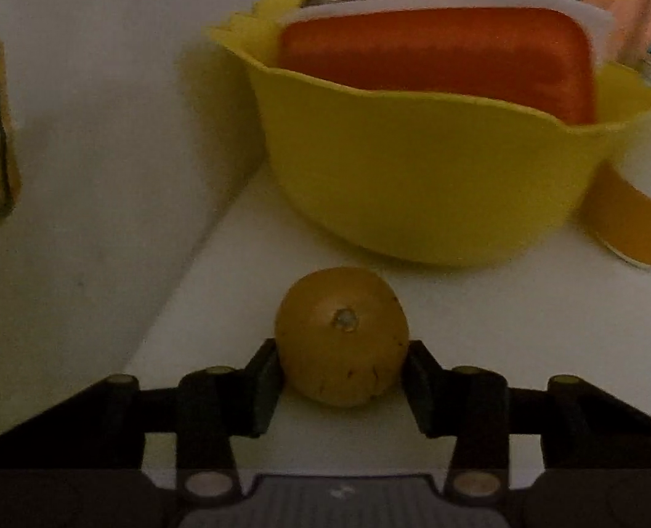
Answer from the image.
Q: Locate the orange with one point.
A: (340, 335)
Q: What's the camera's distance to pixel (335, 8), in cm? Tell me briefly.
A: From the lens, pixel (335, 8) is about 20.1 cm away.
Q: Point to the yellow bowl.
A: (425, 184)
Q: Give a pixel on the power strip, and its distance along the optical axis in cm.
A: This photo doesn't show any power strip.
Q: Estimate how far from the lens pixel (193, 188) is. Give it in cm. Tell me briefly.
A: In camera coordinates, pixel (193, 188) has a depth of 19.9 cm.
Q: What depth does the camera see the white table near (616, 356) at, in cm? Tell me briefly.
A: From the lens, the white table near (616, 356) is about 17.4 cm away.
